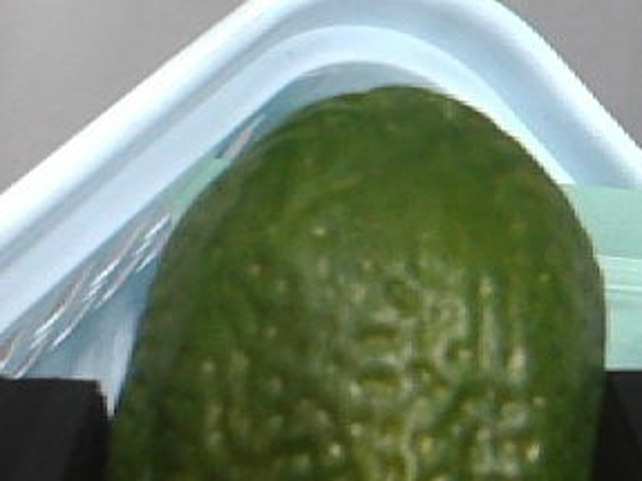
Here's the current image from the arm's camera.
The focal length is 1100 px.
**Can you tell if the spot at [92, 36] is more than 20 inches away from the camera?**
yes

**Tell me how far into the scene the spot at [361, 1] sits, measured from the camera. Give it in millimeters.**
250

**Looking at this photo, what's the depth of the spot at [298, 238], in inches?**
4.2

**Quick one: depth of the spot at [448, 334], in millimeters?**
102

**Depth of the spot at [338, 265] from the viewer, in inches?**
4.1

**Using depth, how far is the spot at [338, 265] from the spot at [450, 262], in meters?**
0.011

